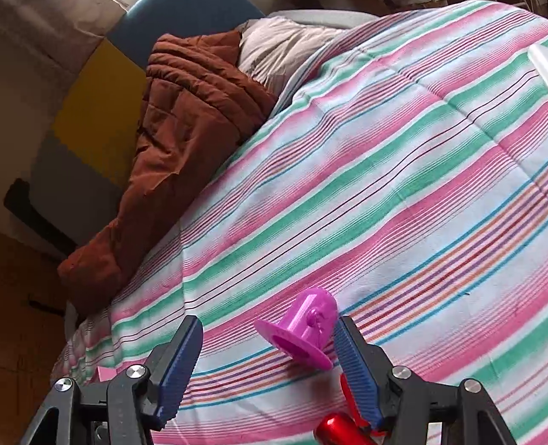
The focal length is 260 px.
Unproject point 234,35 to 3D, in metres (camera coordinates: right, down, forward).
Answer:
(-0.077, -0.391, 0.437)

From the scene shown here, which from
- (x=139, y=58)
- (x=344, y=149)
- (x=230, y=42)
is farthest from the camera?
(x=139, y=58)

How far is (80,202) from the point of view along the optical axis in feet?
2.62

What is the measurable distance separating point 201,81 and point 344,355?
0.38 metres

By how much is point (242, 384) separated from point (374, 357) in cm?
14.4

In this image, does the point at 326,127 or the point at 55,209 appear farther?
the point at 55,209

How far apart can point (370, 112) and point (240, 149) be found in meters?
0.17

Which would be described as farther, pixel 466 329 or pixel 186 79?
pixel 186 79

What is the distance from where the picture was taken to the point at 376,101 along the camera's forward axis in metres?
0.23

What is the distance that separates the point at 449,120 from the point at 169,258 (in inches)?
13.54

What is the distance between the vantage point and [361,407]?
2.73 inches

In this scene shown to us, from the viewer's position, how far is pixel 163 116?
0.36m

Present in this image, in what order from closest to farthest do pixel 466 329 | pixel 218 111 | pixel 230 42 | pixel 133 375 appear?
pixel 133 375 < pixel 466 329 < pixel 218 111 < pixel 230 42

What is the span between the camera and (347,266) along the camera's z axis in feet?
0.59

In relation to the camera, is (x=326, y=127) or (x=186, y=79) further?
(x=186, y=79)

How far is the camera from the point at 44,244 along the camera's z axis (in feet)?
3.59

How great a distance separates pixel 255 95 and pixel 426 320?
333 millimetres

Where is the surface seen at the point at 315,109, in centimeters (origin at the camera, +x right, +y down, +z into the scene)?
(4.7, -12.7, 27.1)

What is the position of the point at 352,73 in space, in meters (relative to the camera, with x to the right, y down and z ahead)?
(0.092, -0.179, 0.265)

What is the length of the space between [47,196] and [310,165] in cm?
107.1

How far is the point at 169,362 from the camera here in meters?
0.08

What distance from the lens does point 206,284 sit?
255 mm

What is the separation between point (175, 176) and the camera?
31.2 centimetres
